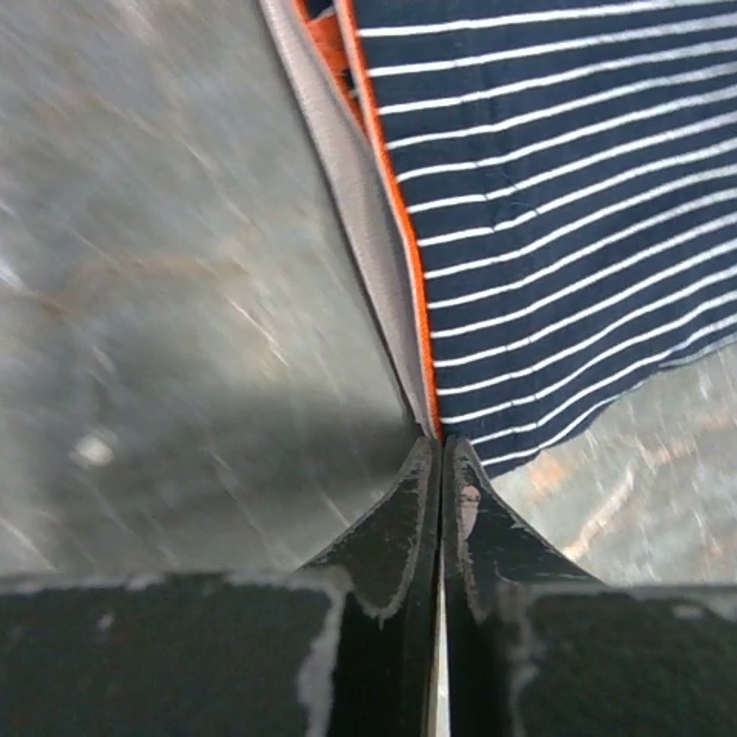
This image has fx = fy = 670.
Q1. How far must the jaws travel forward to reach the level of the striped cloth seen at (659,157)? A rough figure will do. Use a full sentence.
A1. Along the tool axis, the striped cloth seen at (659,157) sits beyond the tool tip by 0.07 meters.

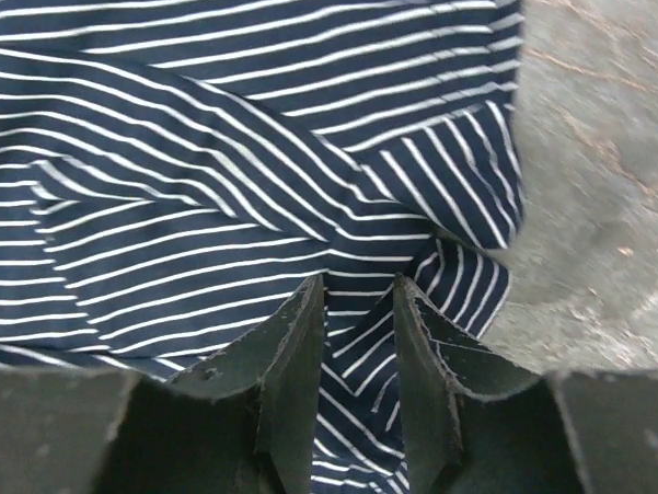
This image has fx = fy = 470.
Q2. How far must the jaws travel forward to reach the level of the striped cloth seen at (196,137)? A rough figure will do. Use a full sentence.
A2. Along the tool axis, the striped cloth sits beyond the tool tip by 0.03 meters.

